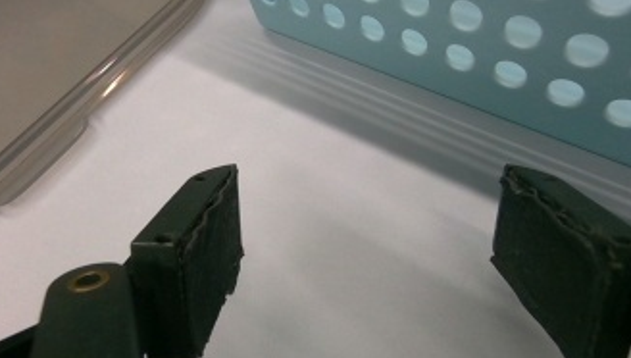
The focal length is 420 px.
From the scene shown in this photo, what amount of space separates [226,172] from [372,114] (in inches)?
2.67

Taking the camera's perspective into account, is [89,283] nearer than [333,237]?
Yes

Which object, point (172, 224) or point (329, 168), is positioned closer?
point (172, 224)

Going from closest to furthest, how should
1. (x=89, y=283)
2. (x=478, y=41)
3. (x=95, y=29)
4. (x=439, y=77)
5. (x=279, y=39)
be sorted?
(x=89, y=283), (x=478, y=41), (x=439, y=77), (x=279, y=39), (x=95, y=29)

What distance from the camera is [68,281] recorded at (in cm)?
6.5

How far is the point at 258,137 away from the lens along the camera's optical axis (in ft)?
0.482

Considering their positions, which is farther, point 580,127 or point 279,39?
point 279,39

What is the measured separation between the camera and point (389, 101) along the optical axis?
14.5 centimetres

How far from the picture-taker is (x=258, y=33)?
0.572ft

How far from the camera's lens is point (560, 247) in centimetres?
7.2

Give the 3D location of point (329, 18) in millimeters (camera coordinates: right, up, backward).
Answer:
(5, 55, -141)

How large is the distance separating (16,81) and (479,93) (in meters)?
0.189

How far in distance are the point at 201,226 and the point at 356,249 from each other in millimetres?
58

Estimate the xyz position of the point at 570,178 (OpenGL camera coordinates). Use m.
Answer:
(0.075, 0.000, -0.119)

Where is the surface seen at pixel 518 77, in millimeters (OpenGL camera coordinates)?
(56, 28, -113)

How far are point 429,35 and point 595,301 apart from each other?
0.083m

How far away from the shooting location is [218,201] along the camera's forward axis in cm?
8.1

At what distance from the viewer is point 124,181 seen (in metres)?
0.148

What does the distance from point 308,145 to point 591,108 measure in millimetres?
83

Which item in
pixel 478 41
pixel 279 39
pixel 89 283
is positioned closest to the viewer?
pixel 89 283

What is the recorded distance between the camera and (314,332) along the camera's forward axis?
111 millimetres

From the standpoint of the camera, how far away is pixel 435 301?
0.359 ft
